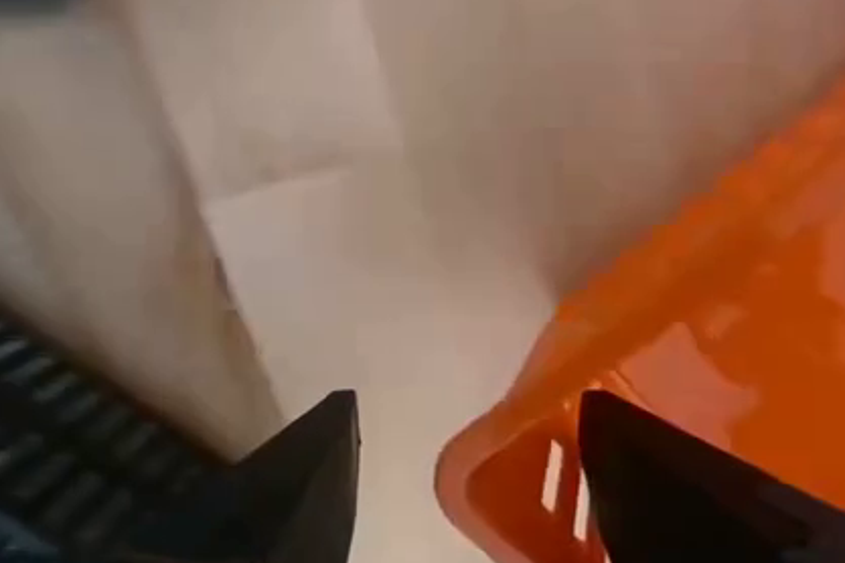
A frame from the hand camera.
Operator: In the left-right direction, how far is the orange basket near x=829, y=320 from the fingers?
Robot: Right: 0.068 meters
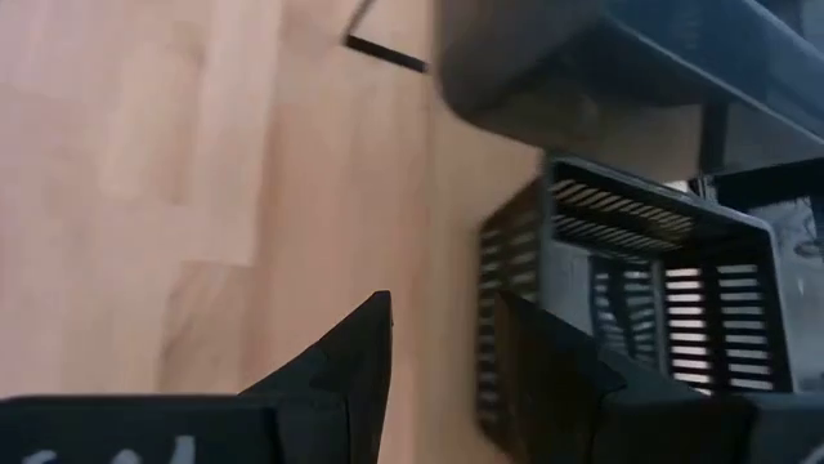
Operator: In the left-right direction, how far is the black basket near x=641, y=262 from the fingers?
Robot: Right: 0.127 meters
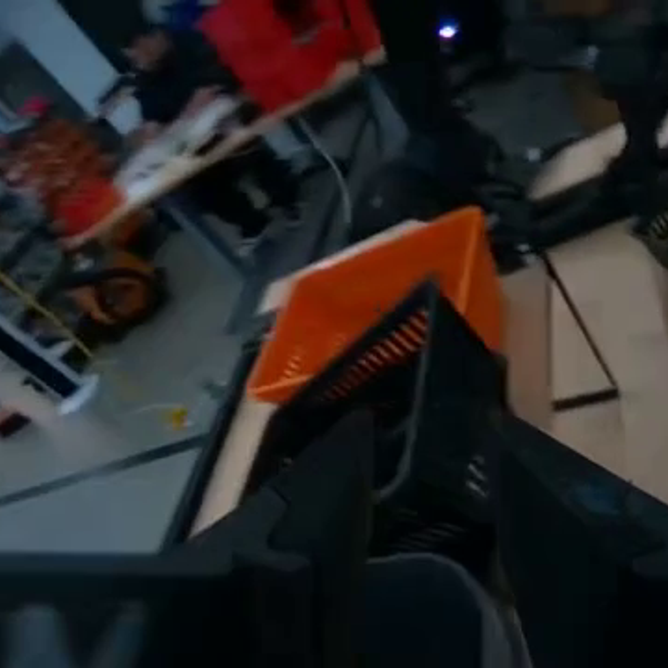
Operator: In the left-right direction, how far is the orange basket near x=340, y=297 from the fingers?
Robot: Left: 0.044 meters
